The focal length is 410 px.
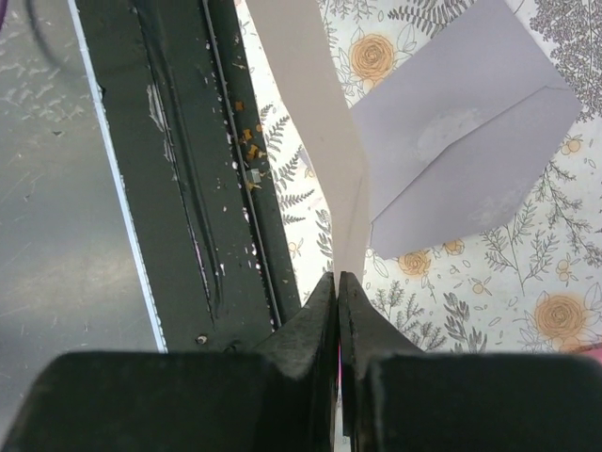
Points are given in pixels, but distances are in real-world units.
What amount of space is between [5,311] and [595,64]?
2.080ft

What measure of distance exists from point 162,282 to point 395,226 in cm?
24.1

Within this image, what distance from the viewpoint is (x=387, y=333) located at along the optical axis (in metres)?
0.087

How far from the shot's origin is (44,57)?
430mm

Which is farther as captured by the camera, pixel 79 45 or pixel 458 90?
pixel 79 45

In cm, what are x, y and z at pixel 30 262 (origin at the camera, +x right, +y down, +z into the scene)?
(-28.6, 3.9, 45.9)

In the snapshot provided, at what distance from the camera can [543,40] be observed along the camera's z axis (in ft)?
1.070

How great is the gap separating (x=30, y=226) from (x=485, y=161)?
18.24 inches

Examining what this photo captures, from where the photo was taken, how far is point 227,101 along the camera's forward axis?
1.308 ft

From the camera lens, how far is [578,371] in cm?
3.0

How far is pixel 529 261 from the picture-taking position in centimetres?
34.7

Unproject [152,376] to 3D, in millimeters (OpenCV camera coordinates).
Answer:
(-12, 12, 34)

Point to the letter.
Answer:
(314, 114)

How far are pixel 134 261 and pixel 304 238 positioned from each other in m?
0.178

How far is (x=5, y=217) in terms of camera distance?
461 millimetres

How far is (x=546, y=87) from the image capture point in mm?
329

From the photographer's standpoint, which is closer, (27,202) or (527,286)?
(527,286)

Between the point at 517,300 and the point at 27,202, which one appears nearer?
the point at 517,300
